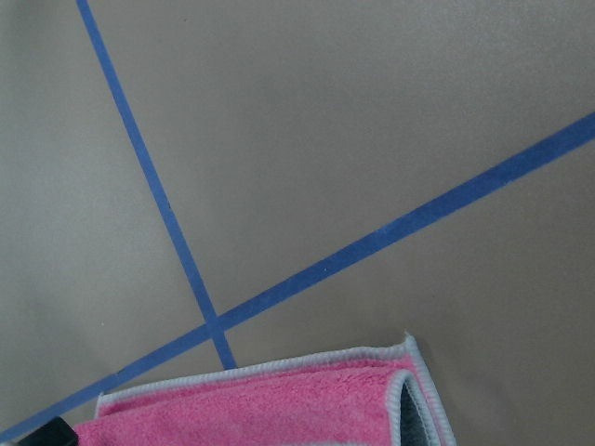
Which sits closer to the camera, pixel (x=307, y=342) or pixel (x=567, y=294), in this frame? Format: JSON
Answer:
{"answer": "pixel (x=567, y=294)"}
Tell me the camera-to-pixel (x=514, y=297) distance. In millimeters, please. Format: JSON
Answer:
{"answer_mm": 194}
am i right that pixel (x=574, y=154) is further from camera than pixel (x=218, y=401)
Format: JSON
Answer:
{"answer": false}
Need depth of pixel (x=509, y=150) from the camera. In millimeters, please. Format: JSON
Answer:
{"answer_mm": 195}
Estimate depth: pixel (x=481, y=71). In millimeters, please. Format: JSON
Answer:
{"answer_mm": 201}
